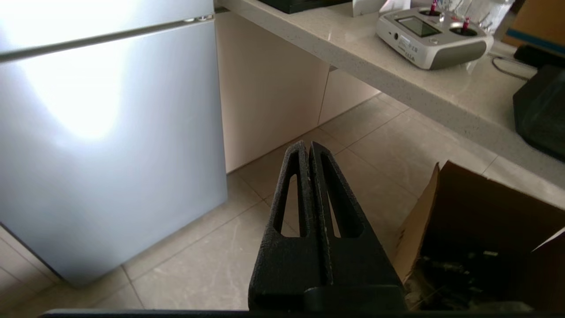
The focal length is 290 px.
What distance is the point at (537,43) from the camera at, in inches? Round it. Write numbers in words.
twenty-three inches
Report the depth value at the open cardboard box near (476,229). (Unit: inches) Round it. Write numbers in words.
forty-one inches
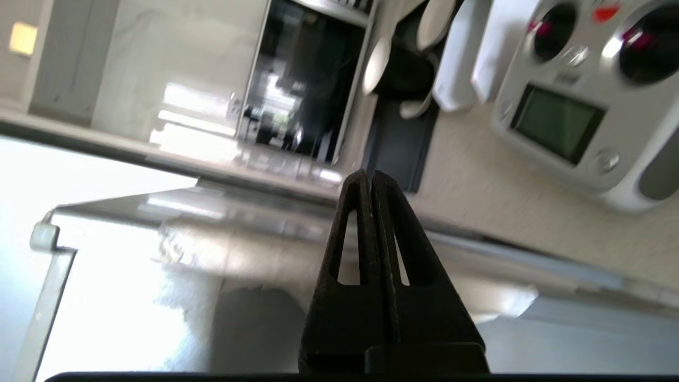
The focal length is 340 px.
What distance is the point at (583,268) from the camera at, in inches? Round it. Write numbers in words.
eleven inches
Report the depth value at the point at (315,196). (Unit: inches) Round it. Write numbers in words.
thirty inches
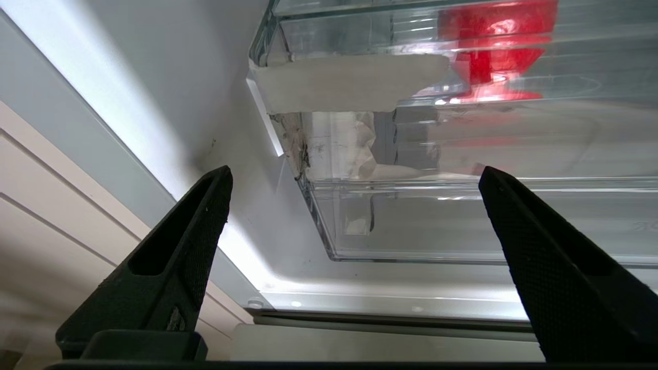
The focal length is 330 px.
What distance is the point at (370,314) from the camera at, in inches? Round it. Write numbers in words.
nine inches
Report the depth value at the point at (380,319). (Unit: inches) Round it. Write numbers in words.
nine inches
